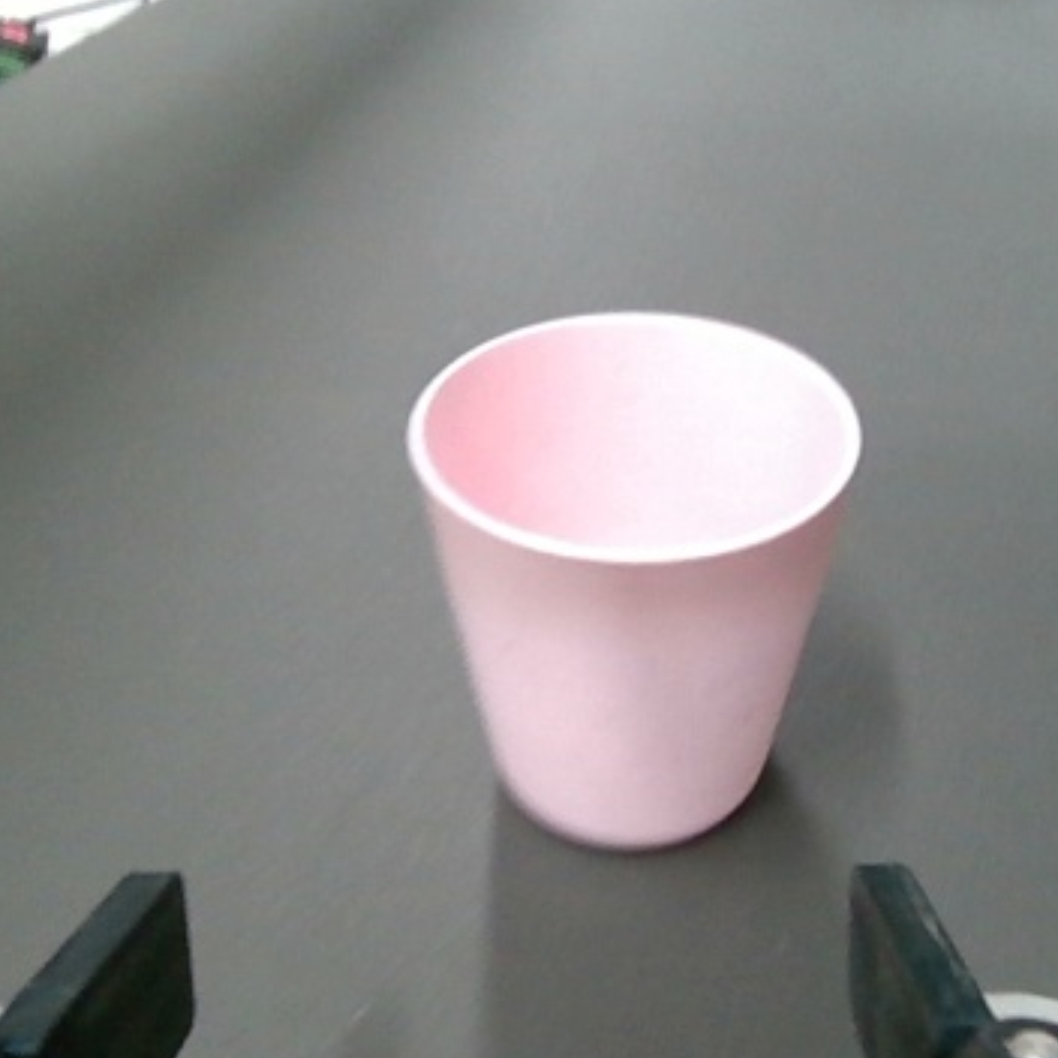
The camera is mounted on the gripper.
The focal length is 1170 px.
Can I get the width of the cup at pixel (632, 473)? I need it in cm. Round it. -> Side to side, the width of the cup at pixel (632, 473) is about 7 cm.
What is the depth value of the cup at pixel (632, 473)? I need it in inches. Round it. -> The cup at pixel (632, 473) lies at roughly 9 in from the camera.
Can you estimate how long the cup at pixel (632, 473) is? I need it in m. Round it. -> The overall length of the cup at pixel (632, 473) works out to 0.10 m.
